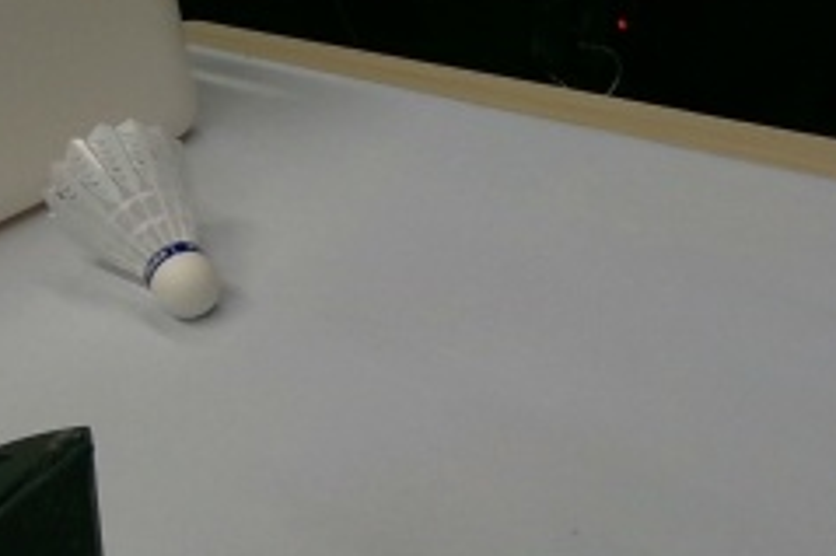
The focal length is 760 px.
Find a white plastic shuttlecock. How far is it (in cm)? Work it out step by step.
Position in the image: (113, 194)
Opposite edges: (114, 259), (181, 174)
Apparent size = √((181 − 114)² + (259 − 174)²) = 108 px
Real size ≈ 4.4 cm
Distance from the camera = focal length × real size / apparent size = 760 × 4.4 / 108 = 31.0 cm
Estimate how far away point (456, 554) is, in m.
0.20
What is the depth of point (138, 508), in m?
0.23
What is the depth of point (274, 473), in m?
0.23
